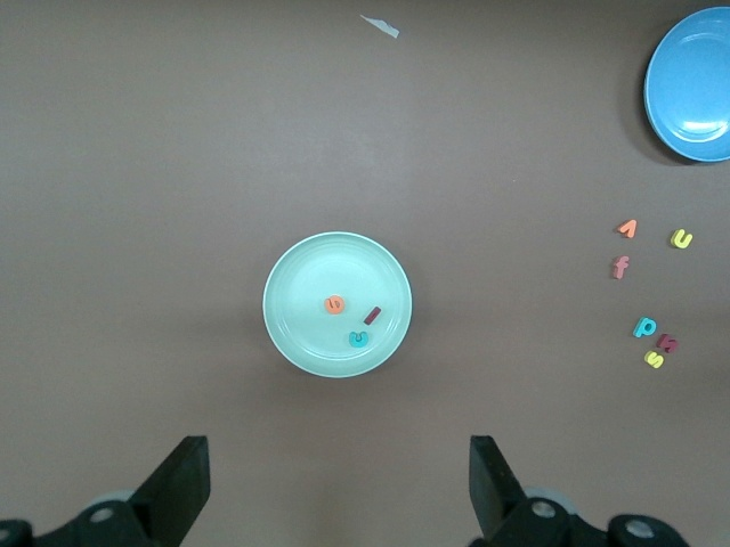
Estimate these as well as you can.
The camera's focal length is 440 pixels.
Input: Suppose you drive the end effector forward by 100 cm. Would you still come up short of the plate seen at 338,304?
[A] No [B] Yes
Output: A
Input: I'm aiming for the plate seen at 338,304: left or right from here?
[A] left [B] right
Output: A
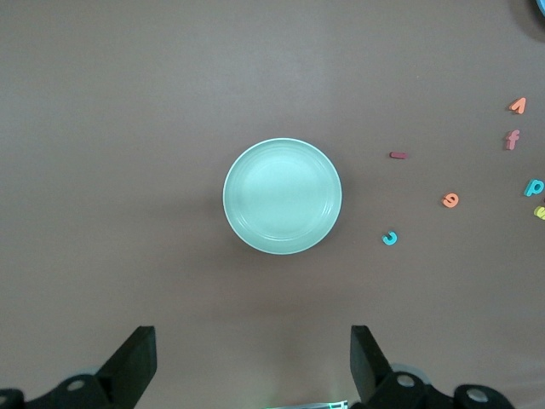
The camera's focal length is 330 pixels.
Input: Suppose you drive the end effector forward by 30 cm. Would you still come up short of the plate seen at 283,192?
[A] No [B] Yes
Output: B
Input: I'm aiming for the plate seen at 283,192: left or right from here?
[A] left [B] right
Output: B
